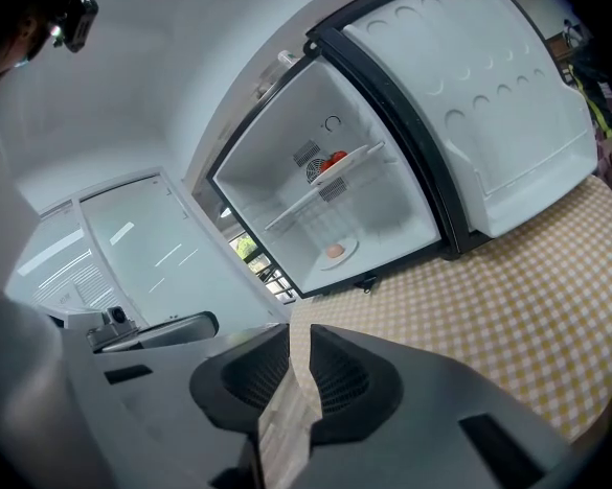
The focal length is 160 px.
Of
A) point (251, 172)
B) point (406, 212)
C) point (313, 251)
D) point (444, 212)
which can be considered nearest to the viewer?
point (444, 212)

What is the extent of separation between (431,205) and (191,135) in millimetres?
1916

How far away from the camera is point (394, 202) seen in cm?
43.8

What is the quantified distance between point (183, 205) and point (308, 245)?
5.287ft

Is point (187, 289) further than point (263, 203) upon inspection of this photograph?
Yes

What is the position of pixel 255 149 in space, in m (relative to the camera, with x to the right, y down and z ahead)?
(-0.130, -0.251, 0.372)

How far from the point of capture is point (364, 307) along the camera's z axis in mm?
339

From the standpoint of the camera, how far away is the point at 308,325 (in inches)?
16.37

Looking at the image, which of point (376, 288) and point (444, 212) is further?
point (376, 288)

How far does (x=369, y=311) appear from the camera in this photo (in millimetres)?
318

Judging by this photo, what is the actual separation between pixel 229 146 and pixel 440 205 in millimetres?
443

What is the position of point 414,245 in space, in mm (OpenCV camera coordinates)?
(234, 0, 304)

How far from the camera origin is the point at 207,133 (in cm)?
116.1

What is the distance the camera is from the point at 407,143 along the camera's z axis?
0.196 meters

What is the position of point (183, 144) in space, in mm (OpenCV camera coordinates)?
(-1270, -1066, 1247)

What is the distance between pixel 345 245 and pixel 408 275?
223mm

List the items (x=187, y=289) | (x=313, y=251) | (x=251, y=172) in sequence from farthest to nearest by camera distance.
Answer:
(x=187, y=289), (x=313, y=251), (x=251, y=172)

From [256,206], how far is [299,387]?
47.2 cm

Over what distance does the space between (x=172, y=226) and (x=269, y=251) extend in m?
1.498

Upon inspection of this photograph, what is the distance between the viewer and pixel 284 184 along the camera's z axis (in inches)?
21.15

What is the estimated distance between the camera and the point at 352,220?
0.518 meters

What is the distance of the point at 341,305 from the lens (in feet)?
1.308

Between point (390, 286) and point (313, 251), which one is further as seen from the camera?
point (313, 251)
